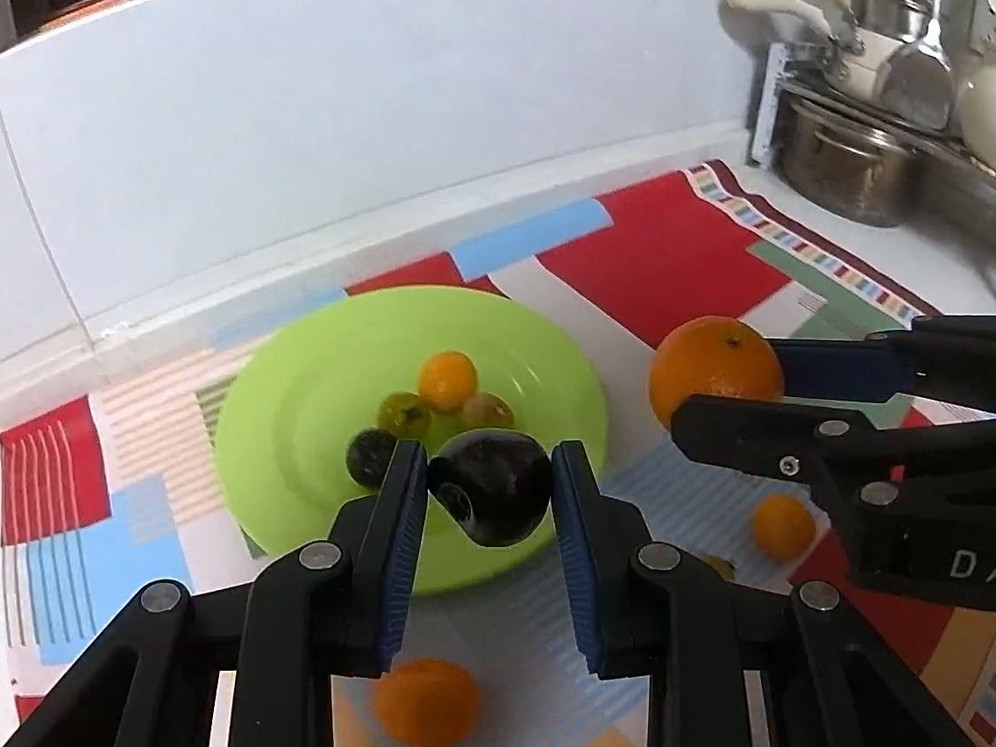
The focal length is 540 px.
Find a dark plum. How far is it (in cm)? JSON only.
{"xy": [493, 485], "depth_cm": 11.1}
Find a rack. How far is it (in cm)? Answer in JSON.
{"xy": [768, 107], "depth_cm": 54.4}
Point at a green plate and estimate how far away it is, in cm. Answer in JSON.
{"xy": [294, 426], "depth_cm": 29.3}
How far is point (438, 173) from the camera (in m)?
0.398
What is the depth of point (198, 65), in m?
0.255
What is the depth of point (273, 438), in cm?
28.0
